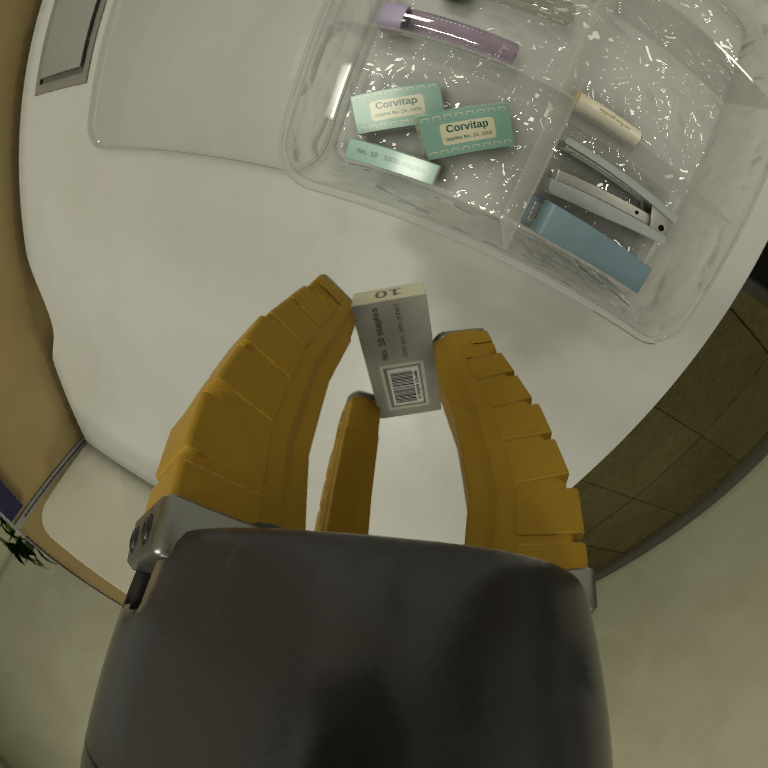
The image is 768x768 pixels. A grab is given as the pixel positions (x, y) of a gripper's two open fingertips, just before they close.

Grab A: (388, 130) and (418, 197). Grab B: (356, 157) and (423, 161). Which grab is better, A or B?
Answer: A

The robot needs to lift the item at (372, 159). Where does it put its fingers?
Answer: [[419, 105], [449, 196]]

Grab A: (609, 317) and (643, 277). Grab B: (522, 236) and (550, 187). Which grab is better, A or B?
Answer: B

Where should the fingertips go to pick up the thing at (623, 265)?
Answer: [[571, 267], [601, 214]]

